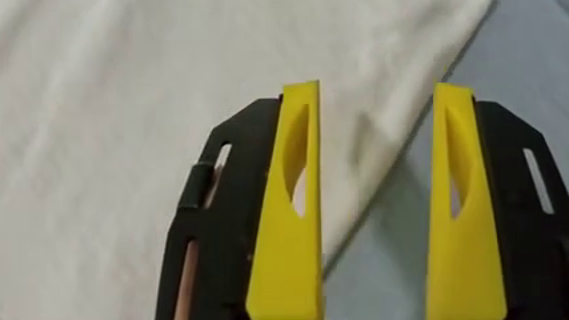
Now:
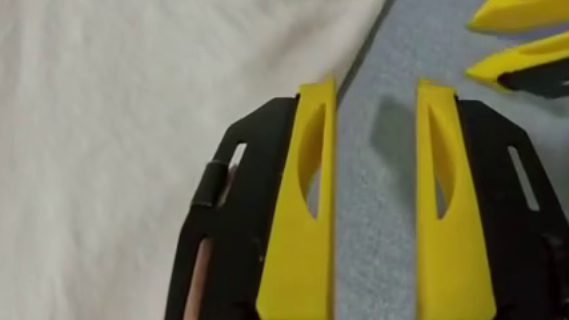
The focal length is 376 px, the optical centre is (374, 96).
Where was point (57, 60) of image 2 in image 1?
out of view
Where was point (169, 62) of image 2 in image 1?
[334, 3]
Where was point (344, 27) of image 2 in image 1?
[464, 17]
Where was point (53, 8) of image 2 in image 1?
out of view
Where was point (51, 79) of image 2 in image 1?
out of view
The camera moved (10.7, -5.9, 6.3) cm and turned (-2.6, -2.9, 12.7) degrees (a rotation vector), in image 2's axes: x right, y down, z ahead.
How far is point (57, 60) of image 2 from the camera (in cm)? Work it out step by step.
In image 1: out of view, so can't triangulate
Depth ≈ 21.8 cm
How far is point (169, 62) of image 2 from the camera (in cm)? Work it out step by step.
In image 1: (334, 3)
Lens distortion: too large to triangulate
Depth ≈ 24.0 cm
